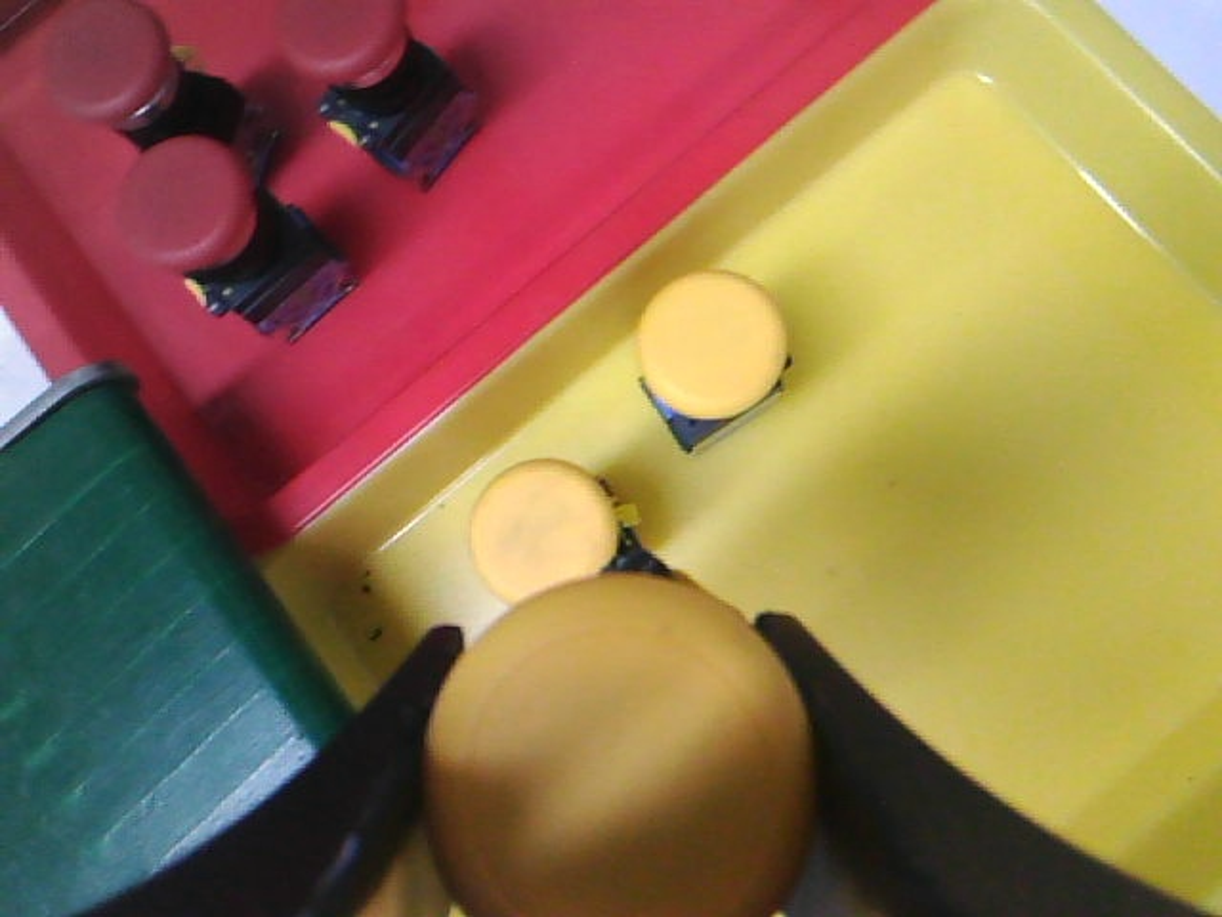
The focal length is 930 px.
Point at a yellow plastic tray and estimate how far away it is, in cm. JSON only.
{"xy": [978, 486], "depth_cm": 28.6}
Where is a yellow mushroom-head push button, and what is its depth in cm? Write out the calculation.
Pixel: (621, 759)
Edge pixels: (426, 745), (810, 745)
Apparent size = 810 - 426 = 384 px
Actual size: about 3.5 cm
Distance from the camera = focal length * actual size / apparent size = 930 * 3.5 / 384 = 8.5 cm
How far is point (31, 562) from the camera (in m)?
0.25
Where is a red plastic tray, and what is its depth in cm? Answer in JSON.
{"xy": [625, 106], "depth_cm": 32.4}
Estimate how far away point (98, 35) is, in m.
0.27
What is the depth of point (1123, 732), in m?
0.27
